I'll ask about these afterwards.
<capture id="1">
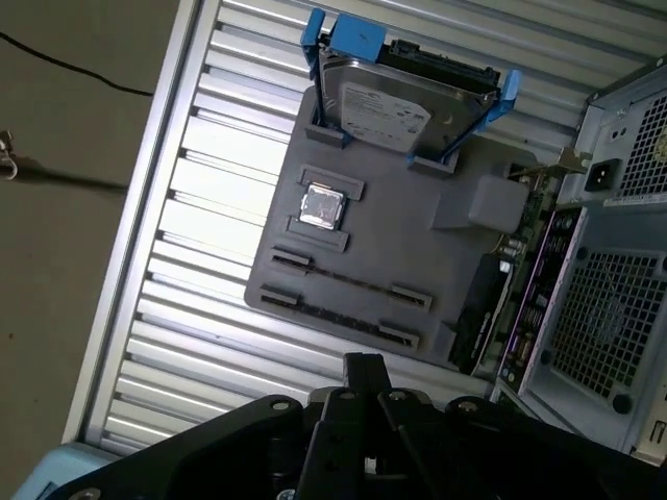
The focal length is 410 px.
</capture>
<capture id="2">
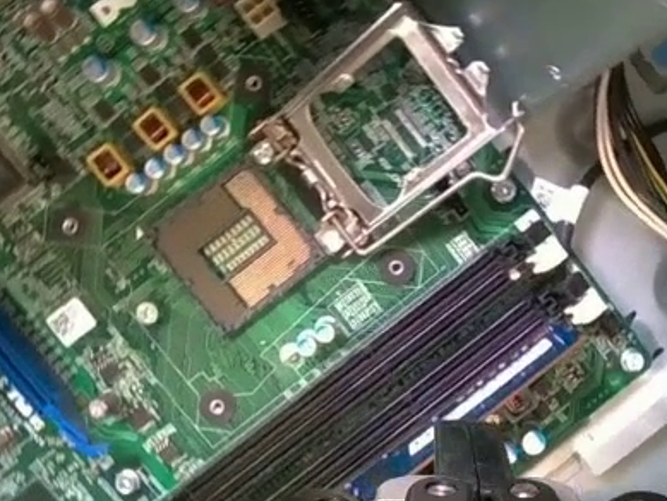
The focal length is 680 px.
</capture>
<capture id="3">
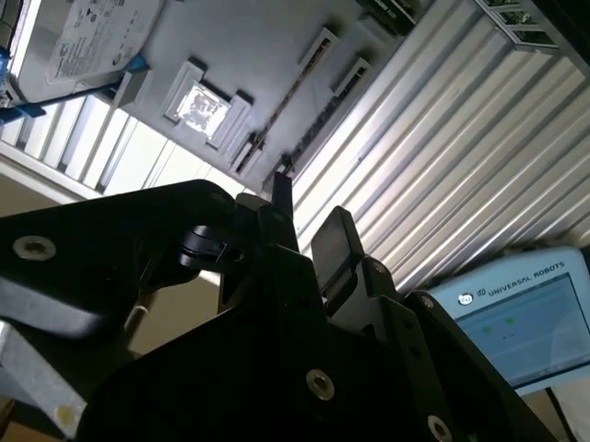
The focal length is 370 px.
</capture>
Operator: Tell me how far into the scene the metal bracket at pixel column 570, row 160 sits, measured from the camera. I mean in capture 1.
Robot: Along the camera's viewing axis, the metal bracket at pixel column 570, row 160 is 24.7 cm out.
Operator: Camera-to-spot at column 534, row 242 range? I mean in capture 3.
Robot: Relative to the camera, the spot at column 534, row 242 sits at a depth of 40.4 cm.
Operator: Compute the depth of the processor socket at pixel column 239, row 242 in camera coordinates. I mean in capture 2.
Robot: The camera is separated from the processor socket at pixel column 239, row 242 by 22.7 cm.
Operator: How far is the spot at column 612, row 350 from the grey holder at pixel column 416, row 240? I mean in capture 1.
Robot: The distance separating the spot at column 612, row 350 and the grey holder at pixel column 416, row 240 is roughly 16.9 cm.
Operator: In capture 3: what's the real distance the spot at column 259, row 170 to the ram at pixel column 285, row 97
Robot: distance from the spot at column 259, row 170 to the ram at pixel column 285, row 97 is roughly 7.3 cm
